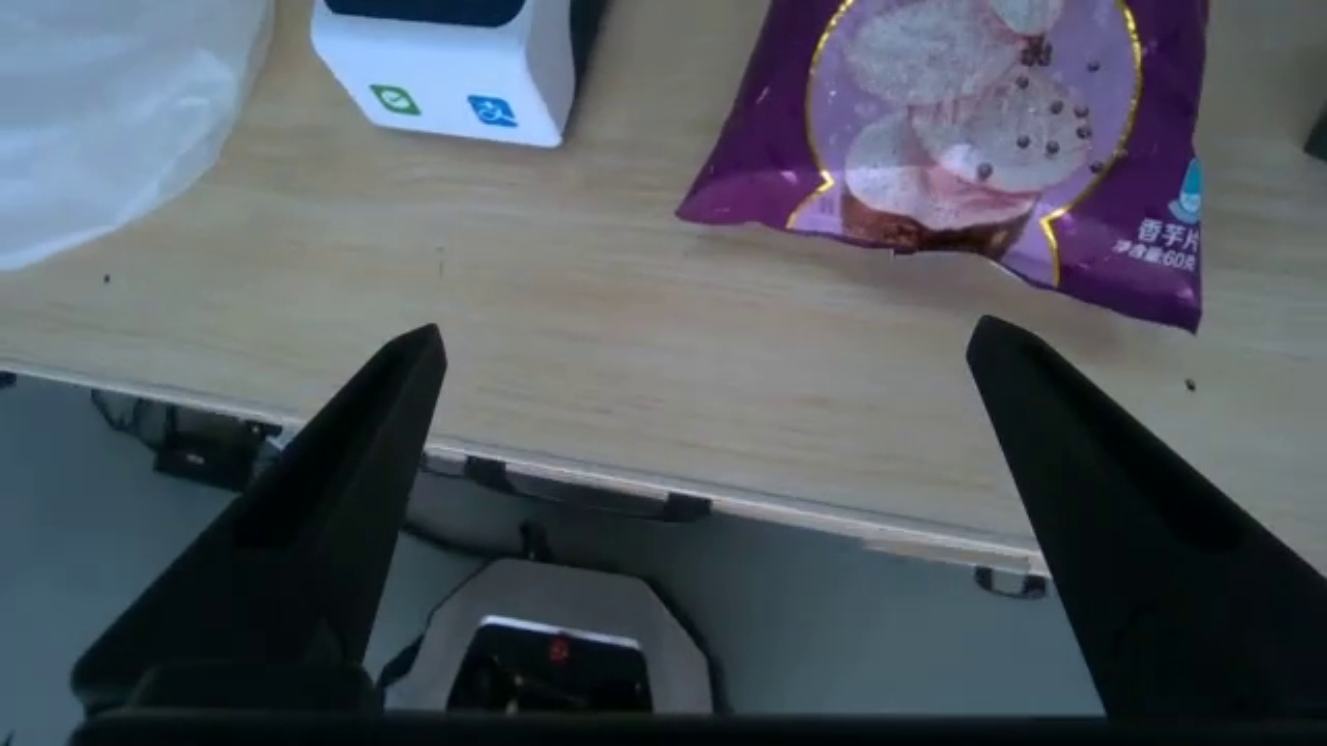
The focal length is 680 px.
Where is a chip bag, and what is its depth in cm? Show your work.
Position in the image: (975, 125)
Edge pixels: (709, 155), (1196, 165)
Span in the image = √((1196 - 709)² + (165 - 155)²) = 487 px
Physical span ≈ 16.4 cm
Distance from the camera = focal length · physical span / span in the image = 680 · 16.4 / 487 = 22.9 cm
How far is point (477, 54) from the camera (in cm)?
23.8
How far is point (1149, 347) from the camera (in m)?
0.243
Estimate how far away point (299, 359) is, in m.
0.282
